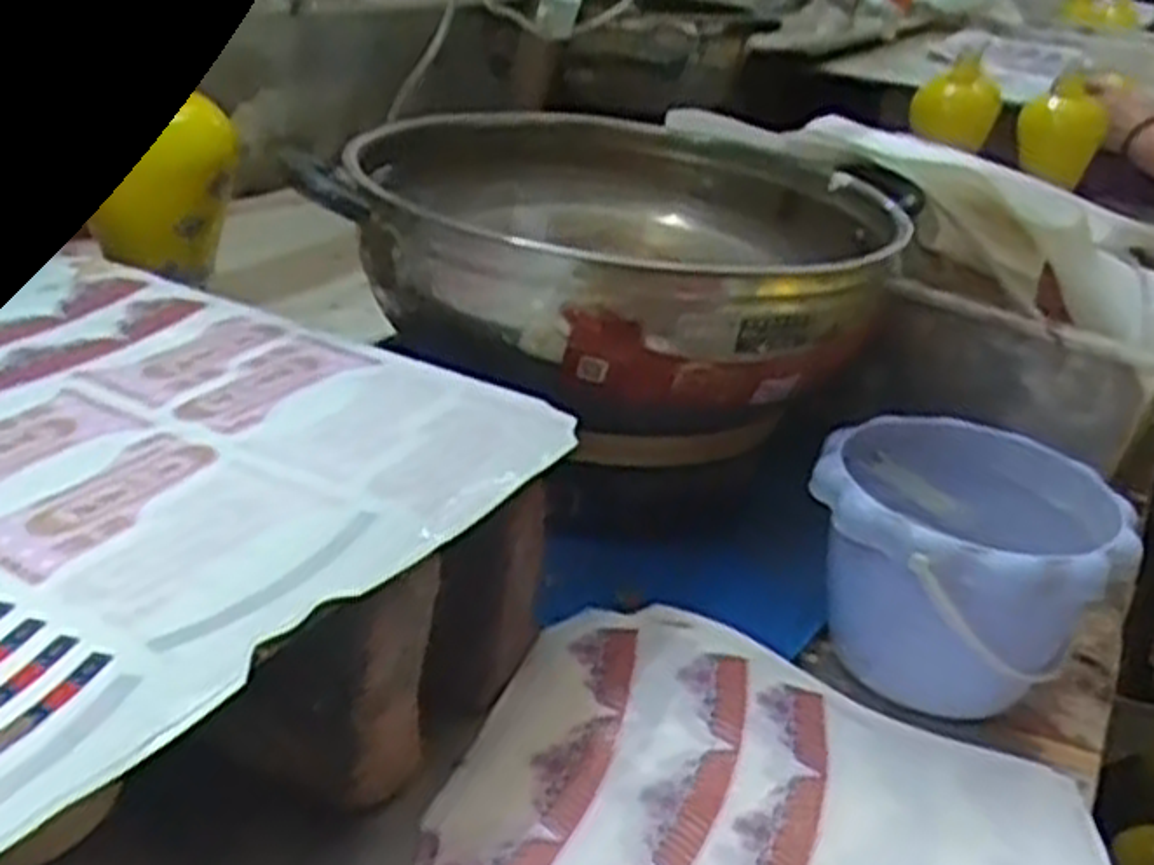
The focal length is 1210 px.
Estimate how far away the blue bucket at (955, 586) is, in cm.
65.0
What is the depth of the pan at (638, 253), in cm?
78.0
